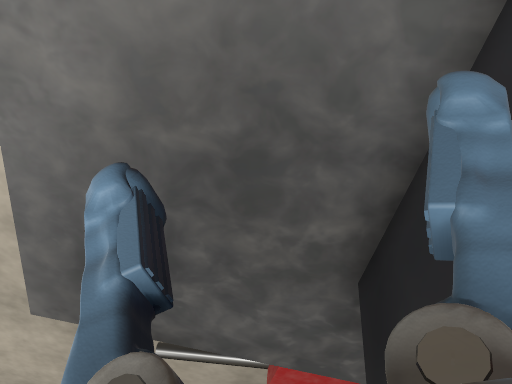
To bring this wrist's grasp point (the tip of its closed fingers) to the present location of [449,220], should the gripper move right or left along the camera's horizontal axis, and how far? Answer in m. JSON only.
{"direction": "right", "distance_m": 0.028}

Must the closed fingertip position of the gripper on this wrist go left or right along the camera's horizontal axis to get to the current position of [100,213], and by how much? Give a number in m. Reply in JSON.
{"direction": "left", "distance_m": 0.045}

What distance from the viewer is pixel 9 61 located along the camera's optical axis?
39.3 centimetres

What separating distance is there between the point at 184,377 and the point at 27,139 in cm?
217.8

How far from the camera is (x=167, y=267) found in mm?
112

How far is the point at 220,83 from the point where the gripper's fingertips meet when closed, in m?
0.280

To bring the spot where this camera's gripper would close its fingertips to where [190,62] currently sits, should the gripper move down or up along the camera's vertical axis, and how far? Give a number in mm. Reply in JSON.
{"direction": "up", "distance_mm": 96}

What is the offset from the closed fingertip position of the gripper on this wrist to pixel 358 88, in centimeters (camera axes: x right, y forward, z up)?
(7.7, 25.6, 7.5)

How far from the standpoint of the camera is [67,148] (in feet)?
1.478

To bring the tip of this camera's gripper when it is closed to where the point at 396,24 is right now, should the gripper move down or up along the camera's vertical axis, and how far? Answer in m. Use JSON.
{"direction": "up", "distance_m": 0.114}

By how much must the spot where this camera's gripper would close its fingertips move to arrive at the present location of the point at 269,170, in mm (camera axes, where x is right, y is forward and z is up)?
(6, 322, 10)

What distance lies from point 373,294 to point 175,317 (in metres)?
0.284

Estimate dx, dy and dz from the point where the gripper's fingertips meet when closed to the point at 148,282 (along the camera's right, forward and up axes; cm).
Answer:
(-3.0, -2.3, -3.0)

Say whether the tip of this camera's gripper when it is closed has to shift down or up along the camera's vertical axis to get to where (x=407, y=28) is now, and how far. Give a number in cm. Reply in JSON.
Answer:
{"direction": "up", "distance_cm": 11.1}

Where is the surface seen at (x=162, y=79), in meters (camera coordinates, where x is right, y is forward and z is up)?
(-0.079, 0.390, 0.095)

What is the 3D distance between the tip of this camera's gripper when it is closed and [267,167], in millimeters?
320

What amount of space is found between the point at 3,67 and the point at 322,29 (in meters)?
0.273

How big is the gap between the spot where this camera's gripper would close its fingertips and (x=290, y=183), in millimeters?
331

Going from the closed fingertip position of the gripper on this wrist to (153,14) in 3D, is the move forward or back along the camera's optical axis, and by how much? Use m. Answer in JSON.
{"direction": "forward", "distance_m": 0.232}

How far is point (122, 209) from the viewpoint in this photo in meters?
0.113
